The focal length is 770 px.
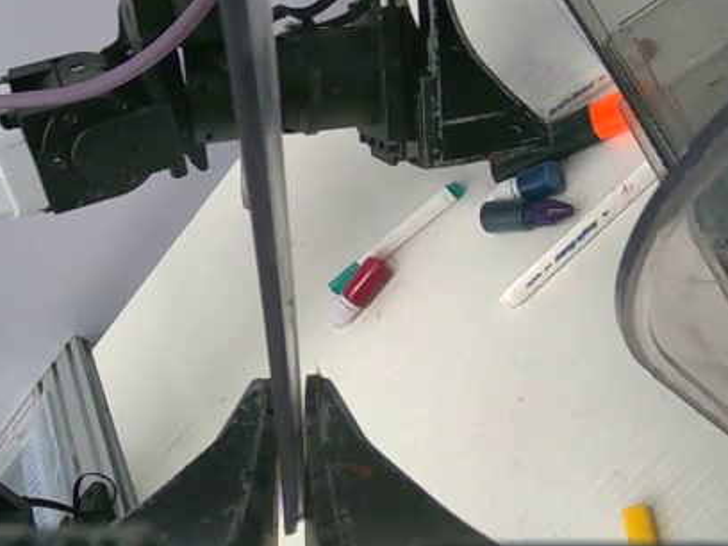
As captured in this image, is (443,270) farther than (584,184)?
Yes

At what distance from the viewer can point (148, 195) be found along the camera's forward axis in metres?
0.797

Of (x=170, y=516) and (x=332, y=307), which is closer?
(x=170, y=516)

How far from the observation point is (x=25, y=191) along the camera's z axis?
0.376 metres

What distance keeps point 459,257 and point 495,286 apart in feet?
0.127

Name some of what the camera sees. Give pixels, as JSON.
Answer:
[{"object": "thin grey sheet", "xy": [250, 136]}]

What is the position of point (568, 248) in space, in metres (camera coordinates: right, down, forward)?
(0.121, -0.014, 0.473)

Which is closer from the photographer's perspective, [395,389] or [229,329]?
[395,389]

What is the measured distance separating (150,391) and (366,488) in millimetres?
651

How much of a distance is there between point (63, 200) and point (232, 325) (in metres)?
0.288

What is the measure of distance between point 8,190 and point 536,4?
0.398m

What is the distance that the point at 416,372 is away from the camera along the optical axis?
509 millimetres

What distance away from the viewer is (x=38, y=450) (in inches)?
30.84

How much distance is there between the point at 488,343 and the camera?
0.483 meters

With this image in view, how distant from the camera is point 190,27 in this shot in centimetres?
36.5

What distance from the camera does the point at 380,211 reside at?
1.957ft

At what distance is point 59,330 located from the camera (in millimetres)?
838

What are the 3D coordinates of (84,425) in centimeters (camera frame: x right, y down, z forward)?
(-27.9, 15.2, 74.1)
